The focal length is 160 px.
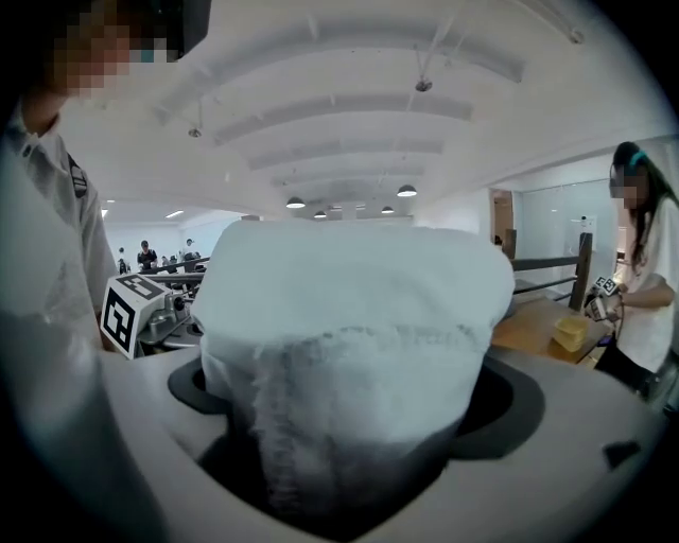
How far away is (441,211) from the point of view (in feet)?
14.988

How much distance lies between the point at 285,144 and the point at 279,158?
65.1 cm

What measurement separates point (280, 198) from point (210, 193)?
335.2 centimetres

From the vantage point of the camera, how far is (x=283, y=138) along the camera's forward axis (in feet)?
10.527

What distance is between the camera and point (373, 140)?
3.467m

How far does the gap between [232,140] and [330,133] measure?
236.9 cm

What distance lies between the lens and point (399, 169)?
483.3 cm

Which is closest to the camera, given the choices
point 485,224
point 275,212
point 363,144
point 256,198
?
point 485,224

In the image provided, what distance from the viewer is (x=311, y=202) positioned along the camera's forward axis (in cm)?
691.1

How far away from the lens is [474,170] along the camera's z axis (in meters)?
2.663

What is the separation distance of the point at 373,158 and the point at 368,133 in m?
1.097

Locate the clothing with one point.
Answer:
[350, 340]

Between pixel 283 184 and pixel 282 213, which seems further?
pixel 282 213

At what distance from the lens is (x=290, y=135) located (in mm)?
3118

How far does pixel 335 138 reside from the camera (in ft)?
11.136

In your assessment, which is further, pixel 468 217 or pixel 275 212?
pixel 275 212

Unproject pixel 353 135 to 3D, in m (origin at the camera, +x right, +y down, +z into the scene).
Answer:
(0.304, -3.260, 3.285)

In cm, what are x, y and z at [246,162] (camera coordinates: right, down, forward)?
(-280.7, -312.9, 387.4)
